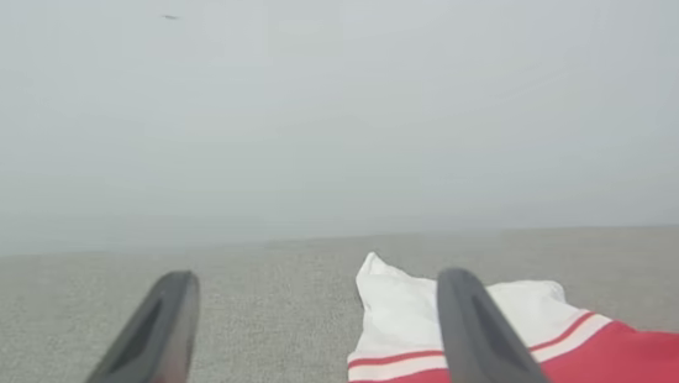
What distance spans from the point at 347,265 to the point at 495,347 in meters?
0.384

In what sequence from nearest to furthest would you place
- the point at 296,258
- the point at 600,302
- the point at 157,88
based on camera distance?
the point at 600,302 < the point at 296,258 < the point at 157,88

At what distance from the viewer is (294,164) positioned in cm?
65.0

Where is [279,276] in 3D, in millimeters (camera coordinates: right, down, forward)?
(-44, 63, 448)

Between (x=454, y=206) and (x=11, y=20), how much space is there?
0.483 meters

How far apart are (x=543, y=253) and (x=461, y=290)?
403 mm

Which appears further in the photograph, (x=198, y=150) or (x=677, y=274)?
(x=198, y=150)

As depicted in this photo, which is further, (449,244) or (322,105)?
(322,105)

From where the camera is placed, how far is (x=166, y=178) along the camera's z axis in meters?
0.646

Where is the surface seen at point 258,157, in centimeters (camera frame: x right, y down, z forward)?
(-8.4, -3.5, 64.4)

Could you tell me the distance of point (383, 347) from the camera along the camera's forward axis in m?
0.343

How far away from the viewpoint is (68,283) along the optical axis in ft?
1.466

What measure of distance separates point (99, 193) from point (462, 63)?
402mm

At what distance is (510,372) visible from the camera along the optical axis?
79 mm

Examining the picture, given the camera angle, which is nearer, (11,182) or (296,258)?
(296,258)

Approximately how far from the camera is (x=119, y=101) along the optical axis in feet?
2.012

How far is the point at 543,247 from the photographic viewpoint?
0.482 meters

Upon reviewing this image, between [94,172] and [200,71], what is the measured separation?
159 millimetres

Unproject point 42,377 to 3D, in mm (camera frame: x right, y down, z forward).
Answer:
(-169, 106, 337)

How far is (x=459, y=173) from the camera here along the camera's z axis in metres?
0.670

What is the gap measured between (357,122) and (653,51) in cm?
31.6

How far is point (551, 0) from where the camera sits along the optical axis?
0.609 m

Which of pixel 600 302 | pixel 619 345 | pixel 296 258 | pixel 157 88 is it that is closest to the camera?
pixel 619 345
